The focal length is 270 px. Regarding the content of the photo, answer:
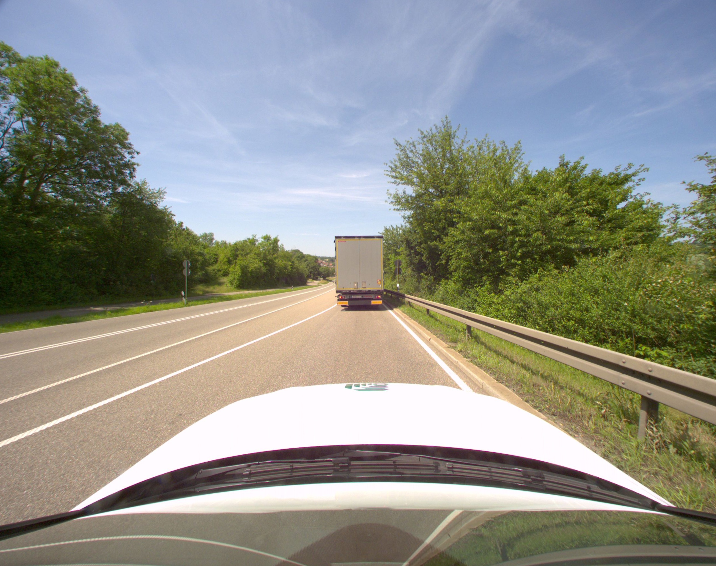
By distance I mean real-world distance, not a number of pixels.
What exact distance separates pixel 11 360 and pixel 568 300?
1236 centimetres

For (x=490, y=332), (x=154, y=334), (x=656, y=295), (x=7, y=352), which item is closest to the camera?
(x=490, y=332)

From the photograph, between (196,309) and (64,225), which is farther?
(64,225)

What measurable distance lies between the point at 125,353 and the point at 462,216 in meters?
11.3

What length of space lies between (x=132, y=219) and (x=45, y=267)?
21.4ft

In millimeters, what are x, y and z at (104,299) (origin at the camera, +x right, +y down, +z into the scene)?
(-20439, 1420, 21165)

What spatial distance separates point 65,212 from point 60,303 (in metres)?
9.31

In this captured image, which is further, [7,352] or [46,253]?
[46,253]

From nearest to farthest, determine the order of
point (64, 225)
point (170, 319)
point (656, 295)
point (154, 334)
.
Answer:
point (656, 295), point (154, 334), point (170, 319), point (64, 225)

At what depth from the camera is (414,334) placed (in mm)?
7568

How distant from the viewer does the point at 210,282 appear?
53.7m

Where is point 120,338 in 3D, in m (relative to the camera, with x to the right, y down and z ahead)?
(-7.10, 1.64, 7.84)

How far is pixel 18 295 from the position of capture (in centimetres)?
1576

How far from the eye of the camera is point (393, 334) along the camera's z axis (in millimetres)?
7739

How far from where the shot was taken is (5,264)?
52.0 feet

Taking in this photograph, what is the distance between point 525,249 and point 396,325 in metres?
5.22

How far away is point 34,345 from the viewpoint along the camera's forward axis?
22.9 feet

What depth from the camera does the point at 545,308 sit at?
6811 millimetres

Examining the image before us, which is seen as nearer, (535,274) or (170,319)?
(535,274)

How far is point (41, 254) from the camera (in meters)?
17.7

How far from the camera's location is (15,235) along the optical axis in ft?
53.4

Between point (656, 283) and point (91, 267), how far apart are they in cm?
3108

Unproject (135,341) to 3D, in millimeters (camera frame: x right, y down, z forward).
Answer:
(-6323, 1646, 7443)
